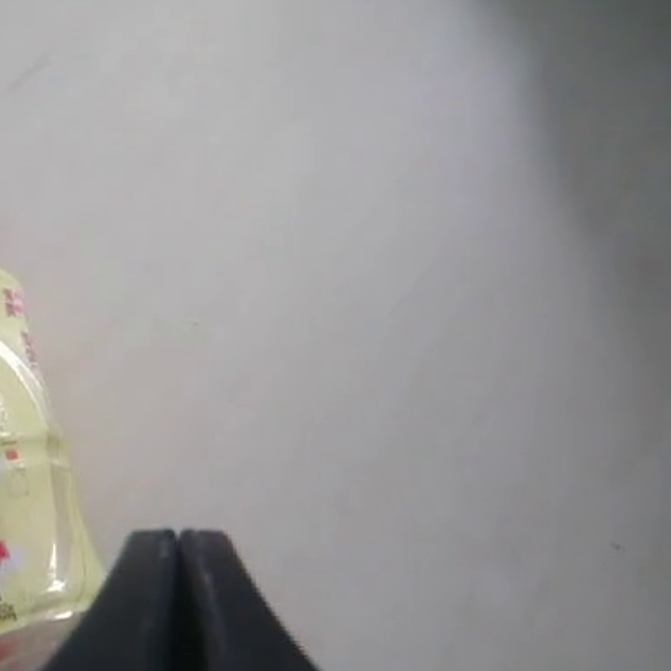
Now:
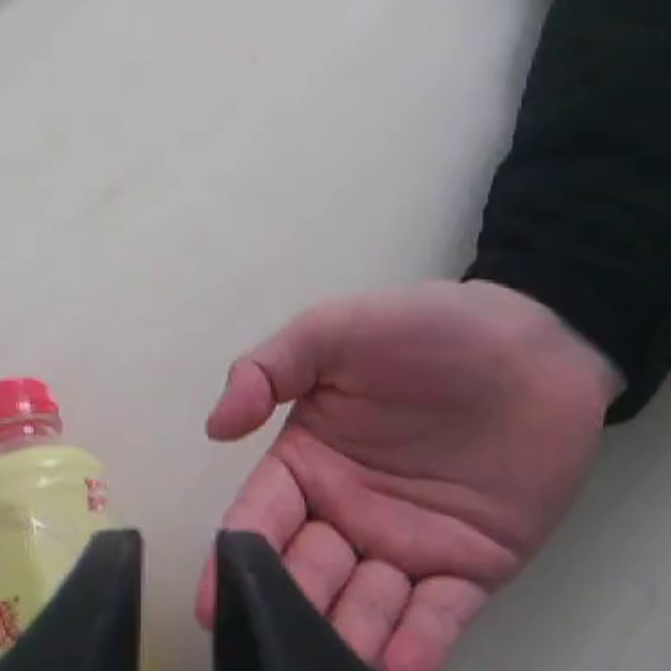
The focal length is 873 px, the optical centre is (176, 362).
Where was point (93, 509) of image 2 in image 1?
[11, 315]
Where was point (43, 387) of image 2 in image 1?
out of view
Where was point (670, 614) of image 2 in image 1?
[517, 403]
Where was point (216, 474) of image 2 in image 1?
[129, 306]
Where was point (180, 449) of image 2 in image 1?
[97, 286]
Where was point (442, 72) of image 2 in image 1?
out of view
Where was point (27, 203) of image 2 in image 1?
out of view
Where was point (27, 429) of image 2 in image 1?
out of view
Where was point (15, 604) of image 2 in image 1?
out of view
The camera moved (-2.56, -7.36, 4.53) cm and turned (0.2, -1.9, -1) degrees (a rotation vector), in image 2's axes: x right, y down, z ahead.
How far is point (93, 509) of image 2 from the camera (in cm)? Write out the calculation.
In image 1: (11, 315)
Lens distortion: small
Corrected for the turn = (11, 315) rotated by (-0.2, 1.9, 1) degrees = (42, 316)
Shift in y = 316 - 509 = -193 px
Pixels from centre = 316 - 362 = -46 px
Depth = (focal length * move down - pixels from centre * move ahead) / shift = (873 * (-7.36) - (-46) * 4.53) / (-193) = (-6425.28 - (-208.38)) / (-193) = -6216.9 / (-193) = 32.2 cm
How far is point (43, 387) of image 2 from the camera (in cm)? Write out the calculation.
In image 1: out of view, so can't triangulate
Depth ~ 35.0 cm
